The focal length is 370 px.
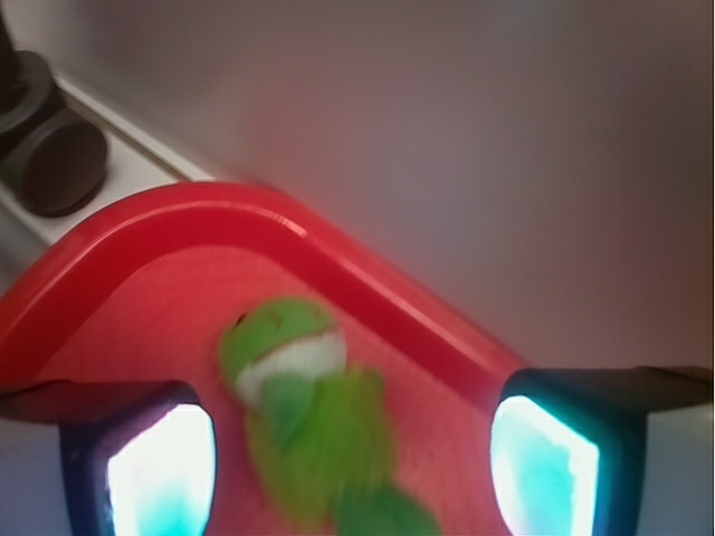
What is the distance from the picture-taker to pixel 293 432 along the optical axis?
9.5 centimetres

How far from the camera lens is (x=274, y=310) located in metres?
0.112

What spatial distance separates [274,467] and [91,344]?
0.071 meters

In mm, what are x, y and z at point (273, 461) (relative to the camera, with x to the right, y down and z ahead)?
(-17, 49, 94)

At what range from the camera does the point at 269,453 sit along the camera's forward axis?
0.312 ft

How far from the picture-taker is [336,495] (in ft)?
0.301

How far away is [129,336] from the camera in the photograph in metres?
0.117

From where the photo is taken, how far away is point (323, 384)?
3.95 inches

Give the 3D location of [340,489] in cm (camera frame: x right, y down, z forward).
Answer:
(0.0, 5.5, 9.2)

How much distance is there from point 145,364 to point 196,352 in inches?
0.63

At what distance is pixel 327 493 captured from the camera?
9.2 cm

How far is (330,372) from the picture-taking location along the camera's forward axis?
0.102 m

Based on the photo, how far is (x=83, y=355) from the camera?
0.369ft

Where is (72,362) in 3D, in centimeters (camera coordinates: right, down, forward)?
(-8.4, 2.8, 11.1)
